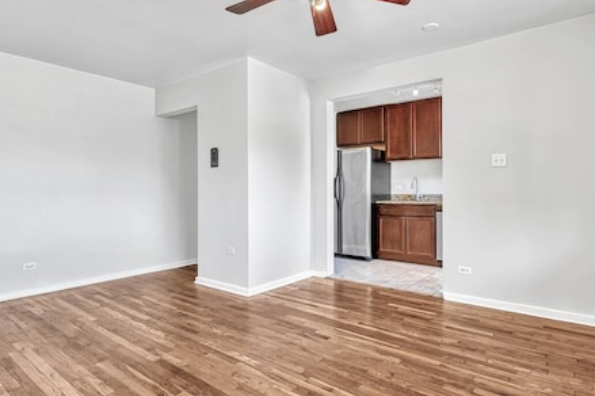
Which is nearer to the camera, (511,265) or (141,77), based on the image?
(511,265)

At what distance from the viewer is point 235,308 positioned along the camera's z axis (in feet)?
11.5

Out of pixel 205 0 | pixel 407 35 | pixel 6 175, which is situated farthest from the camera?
pixel 6 175

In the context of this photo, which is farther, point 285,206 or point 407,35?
point 285,206

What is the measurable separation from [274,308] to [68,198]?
286 centimetres

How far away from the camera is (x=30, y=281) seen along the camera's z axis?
412 centimetres

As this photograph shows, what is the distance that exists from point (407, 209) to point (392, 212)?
0.25 meters

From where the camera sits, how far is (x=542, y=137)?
117 inches

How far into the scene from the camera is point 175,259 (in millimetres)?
5503

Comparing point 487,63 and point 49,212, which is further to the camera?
point 49,212

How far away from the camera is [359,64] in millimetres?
3977

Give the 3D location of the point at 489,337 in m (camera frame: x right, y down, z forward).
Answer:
(1.47, 1.05, 2.63)

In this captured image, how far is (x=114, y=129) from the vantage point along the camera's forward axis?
15.6 feet

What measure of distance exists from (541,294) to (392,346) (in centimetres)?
153

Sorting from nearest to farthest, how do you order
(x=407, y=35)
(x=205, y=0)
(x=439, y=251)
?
(x=205, y=0)
(x=407, y=35)
(x=439, y=251)

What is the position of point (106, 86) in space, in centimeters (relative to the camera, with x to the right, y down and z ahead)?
(-241, -142, 467)

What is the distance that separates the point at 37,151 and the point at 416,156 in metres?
4.86

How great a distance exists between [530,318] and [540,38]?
2422 mm

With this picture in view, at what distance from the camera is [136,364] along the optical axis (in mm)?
2398

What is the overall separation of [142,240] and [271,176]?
87.6 inches

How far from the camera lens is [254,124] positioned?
13.0 ft

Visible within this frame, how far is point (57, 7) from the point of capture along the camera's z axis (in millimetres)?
2839

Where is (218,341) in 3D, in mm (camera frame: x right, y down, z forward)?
(-581, 1076, 2729)
